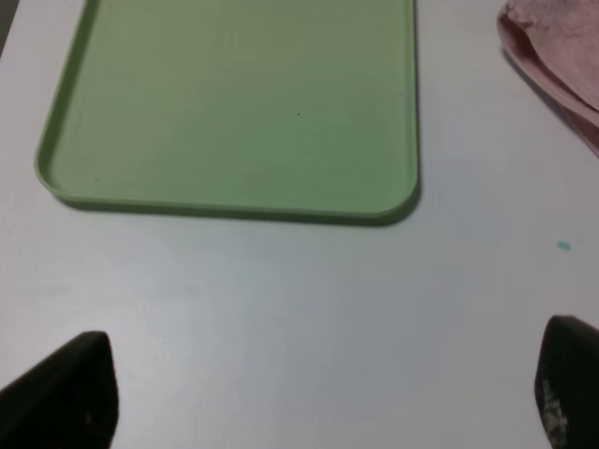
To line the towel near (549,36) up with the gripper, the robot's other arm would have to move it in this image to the left.
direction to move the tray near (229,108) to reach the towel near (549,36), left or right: right
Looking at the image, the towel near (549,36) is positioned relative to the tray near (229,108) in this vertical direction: up.
